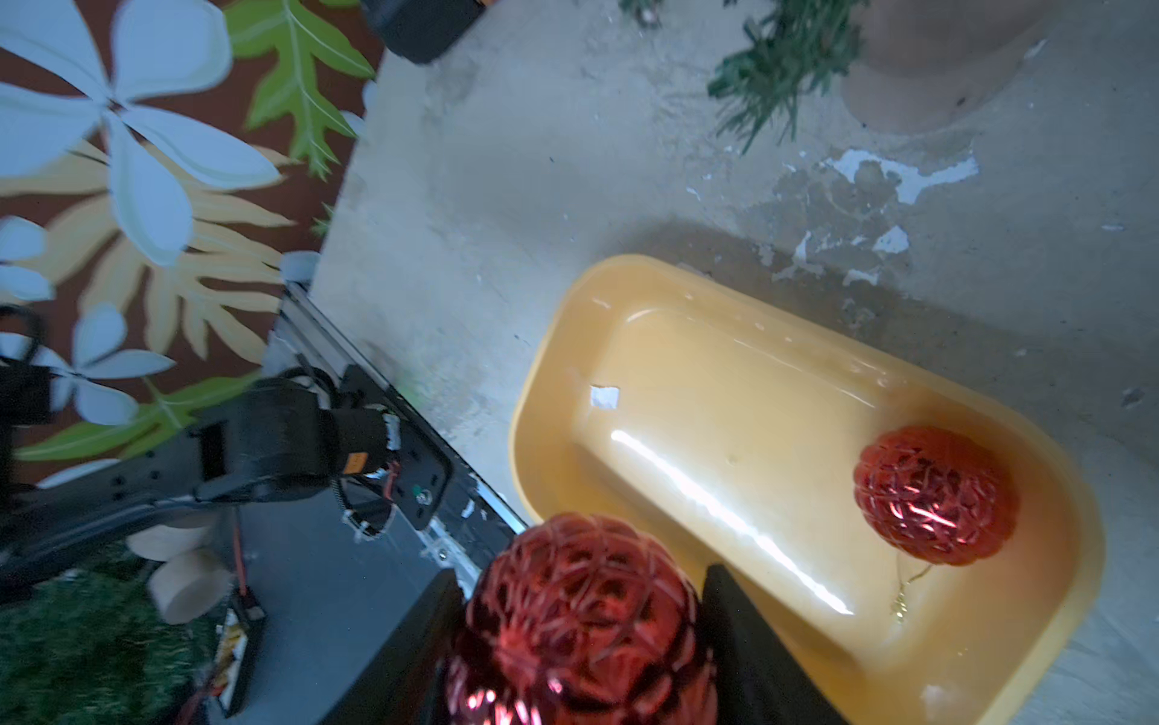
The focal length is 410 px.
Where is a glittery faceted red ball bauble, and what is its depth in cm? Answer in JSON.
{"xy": [577, 645], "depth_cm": 6.8}
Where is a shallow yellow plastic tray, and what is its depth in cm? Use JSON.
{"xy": [754, 403], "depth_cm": 24.9}
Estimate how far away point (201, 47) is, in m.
0.418
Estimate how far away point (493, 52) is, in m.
0.393
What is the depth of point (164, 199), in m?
0.444
